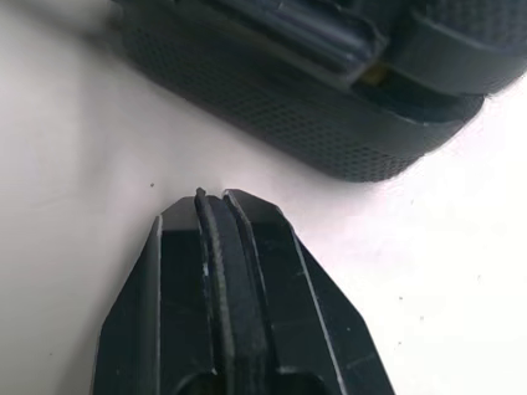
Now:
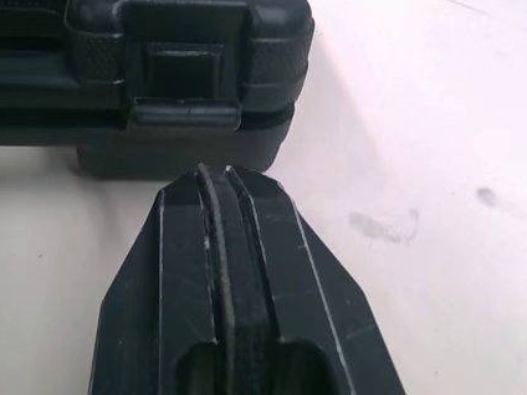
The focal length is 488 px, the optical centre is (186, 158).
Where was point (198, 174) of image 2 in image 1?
on the gripper
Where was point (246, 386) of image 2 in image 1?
on the gripper
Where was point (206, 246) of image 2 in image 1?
on the gripper
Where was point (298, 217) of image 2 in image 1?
on the gripper
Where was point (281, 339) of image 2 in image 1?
on the gripper
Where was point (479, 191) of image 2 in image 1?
out of view
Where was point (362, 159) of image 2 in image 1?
out of view
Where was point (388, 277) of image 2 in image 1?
out of view
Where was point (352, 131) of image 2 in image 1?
out of view
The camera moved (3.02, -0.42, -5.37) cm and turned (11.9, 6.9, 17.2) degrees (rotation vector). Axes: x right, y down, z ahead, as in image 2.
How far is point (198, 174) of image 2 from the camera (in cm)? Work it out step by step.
In image 1: it moves with the camera, so can't triangulate
Depth ≈ 8.3 cm
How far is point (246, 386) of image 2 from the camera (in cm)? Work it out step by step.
In image 1: it moves with the camera, so can't triangulate
Depth ≈ 5.7 cm
